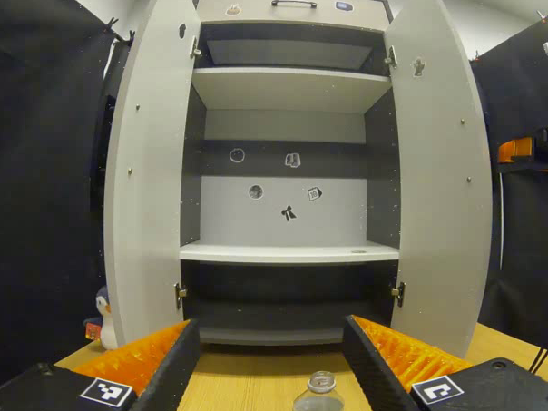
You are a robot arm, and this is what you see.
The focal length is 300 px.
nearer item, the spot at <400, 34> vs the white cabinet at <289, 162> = the spot at <400, 34>
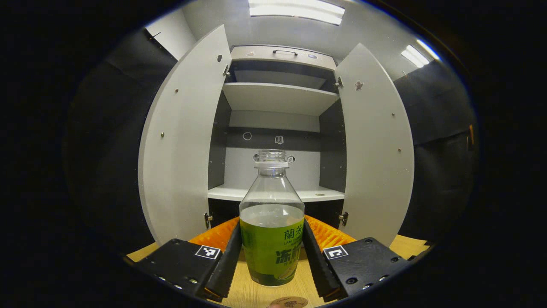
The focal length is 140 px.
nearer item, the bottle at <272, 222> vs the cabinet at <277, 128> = the bottle
